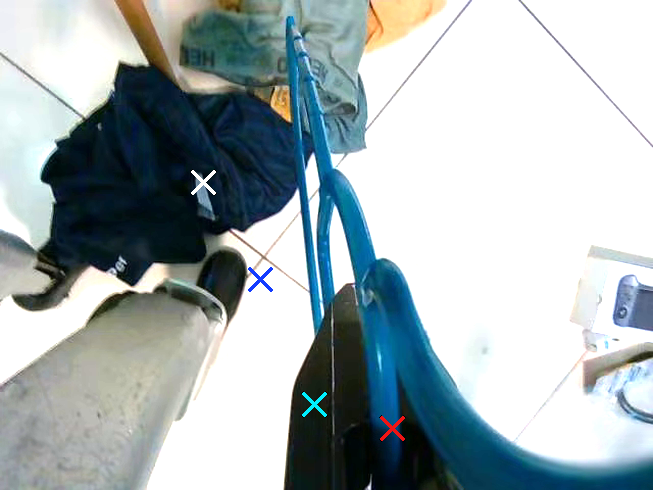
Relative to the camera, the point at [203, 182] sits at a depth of 560 millimeters.
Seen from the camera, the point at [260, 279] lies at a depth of 653 millimeters.
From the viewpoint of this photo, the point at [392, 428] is 64 millimeters away.
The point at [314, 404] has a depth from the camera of 67 millimeters.
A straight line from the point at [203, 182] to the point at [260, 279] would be 180 millimeters long.
